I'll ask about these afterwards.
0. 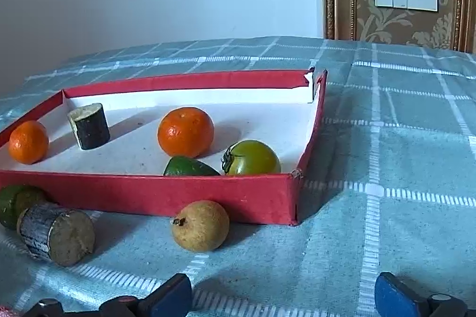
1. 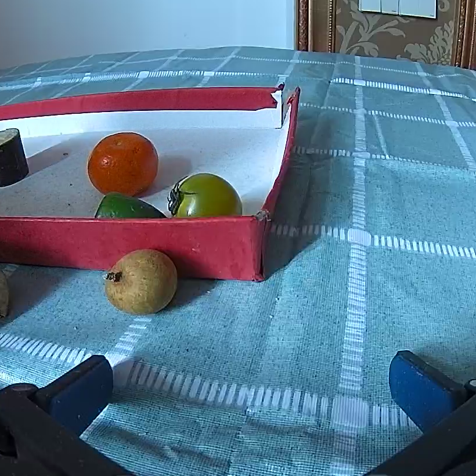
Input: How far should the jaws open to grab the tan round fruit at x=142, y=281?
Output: 3.1 cm
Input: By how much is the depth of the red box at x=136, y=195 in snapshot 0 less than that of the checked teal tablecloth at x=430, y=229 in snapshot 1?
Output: 3.2 cm
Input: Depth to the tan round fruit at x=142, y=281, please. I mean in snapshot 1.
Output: 17.0 cm
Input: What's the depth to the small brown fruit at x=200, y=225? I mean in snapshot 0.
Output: 17.5 cm
